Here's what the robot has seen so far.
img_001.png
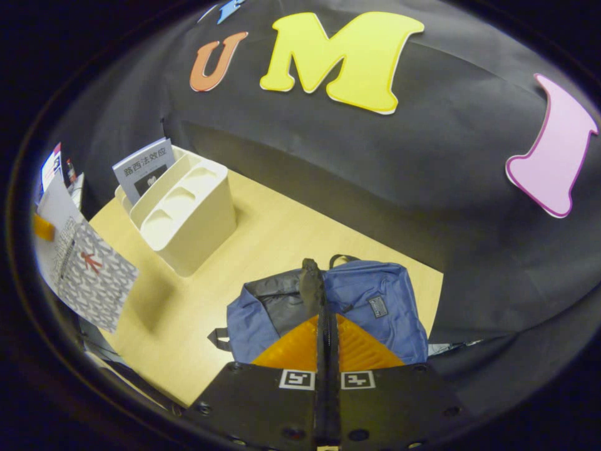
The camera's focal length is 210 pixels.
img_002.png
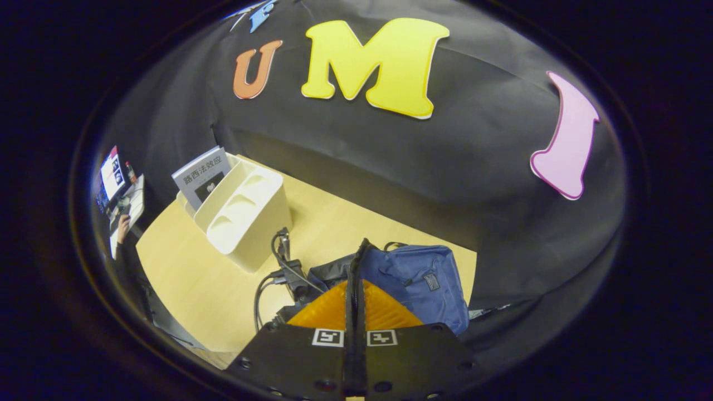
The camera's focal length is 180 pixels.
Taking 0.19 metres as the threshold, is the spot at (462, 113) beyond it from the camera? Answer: Yes.
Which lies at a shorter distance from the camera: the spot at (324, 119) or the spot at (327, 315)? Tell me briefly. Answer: The spot at (327, 315).
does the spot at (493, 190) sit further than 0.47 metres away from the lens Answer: No.
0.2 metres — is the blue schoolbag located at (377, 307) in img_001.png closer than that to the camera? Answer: No.
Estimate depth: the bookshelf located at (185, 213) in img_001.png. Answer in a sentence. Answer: I'd say 0.345 metres.
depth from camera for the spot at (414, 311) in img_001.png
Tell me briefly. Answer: Depth: 0.323 metres.
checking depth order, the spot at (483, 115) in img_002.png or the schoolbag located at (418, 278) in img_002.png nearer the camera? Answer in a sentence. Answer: The spot at (483, 115) in img_002.png is in front.
